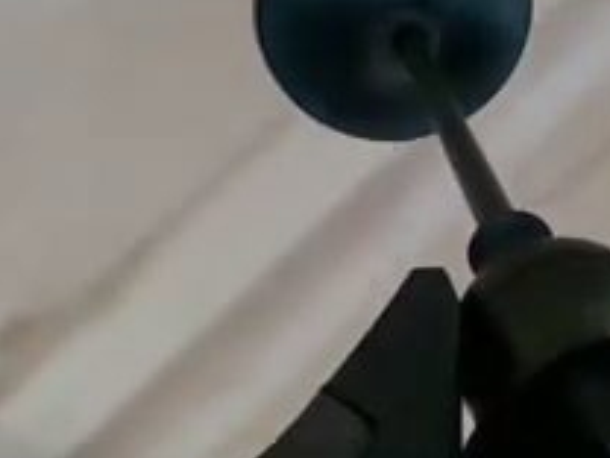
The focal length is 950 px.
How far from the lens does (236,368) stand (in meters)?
0.431

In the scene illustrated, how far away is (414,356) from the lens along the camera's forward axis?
0.269 ft

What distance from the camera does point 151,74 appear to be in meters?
0.389

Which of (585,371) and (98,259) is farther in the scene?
(98,259)

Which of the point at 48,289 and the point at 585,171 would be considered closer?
the point at 48,289

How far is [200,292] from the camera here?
418 millimetres

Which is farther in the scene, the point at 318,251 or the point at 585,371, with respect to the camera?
the point at 318,251

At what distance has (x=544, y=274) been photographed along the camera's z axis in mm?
97

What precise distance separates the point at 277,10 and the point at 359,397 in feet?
0.338

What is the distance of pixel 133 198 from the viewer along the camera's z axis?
400 mm

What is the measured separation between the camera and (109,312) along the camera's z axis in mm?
410

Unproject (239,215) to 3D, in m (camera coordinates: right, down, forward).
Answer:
(-0.028, -0.006, 0.413)

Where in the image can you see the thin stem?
(456,162)

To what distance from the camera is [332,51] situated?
0.166 m

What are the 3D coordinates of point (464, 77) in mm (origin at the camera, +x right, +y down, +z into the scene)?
(29, -27, 168)

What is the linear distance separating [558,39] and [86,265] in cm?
23.3

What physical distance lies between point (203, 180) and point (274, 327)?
7.5 centimetres
